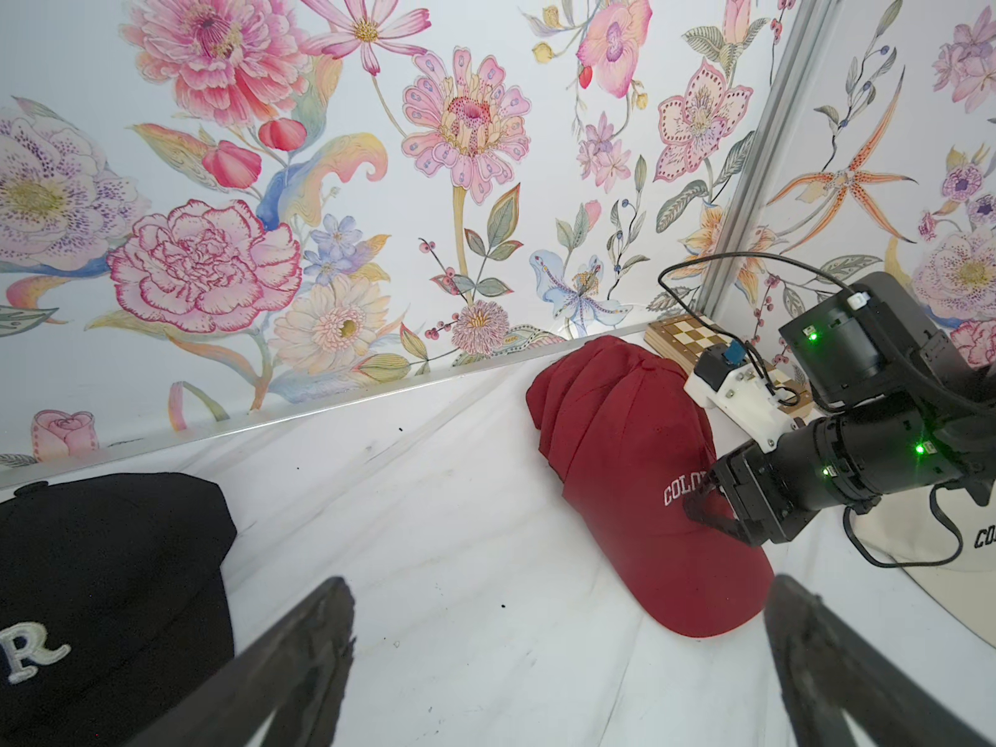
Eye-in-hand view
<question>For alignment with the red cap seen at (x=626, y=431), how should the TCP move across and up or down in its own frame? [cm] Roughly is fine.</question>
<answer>The alignment correction needed for the red cap seen at (x=626, y=431) in gripper coordinates is 6 centimeters to the right and 14 centimeters down.</answer>
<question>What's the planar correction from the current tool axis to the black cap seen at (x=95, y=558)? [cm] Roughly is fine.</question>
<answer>To line the gripper up with the black cap seen at (x=95, y=558) in its own frame, it should move 31 centimeters to the left and 14 centimeters down.</answer>
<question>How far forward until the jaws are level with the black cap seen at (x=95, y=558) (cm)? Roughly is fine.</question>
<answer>The black cap seen at (x=95, y=558) lies ahead of the gripper tips, along the gripper axis, by 13 centimeters.</answer>
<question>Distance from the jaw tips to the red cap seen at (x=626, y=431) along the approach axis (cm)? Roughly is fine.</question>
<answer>Counting only the direction the gripper points, the red cap seen at (x=626, y=431) is ahead of the jaw tips by 25 centimeters.</answer>
